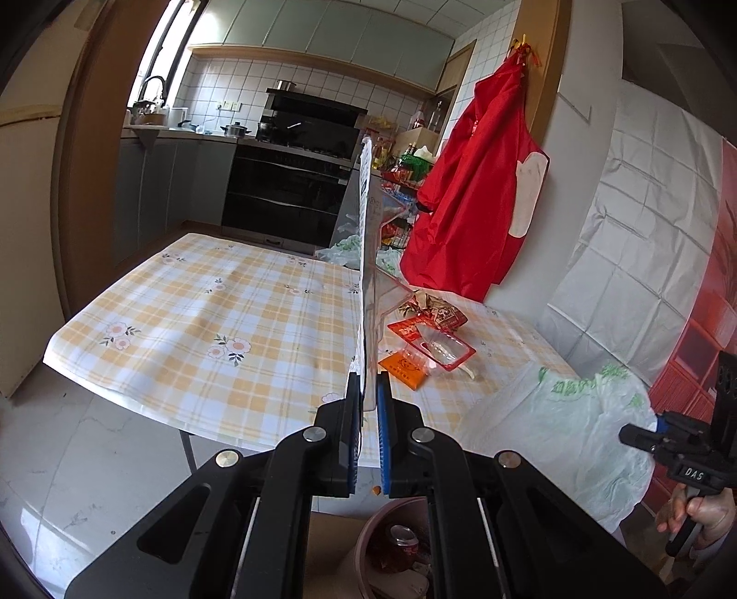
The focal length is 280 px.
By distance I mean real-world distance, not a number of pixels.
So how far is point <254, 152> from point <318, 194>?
Around 60.3cm
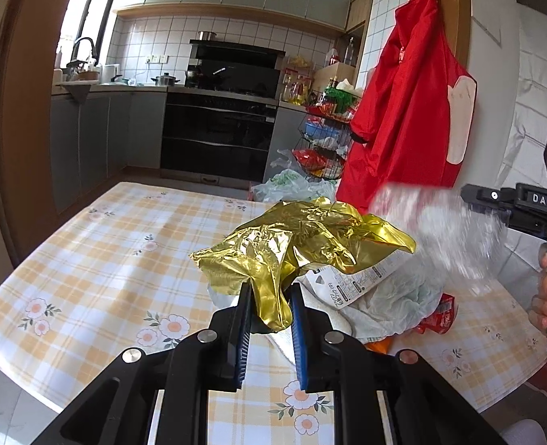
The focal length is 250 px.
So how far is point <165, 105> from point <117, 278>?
Around 184.8cm
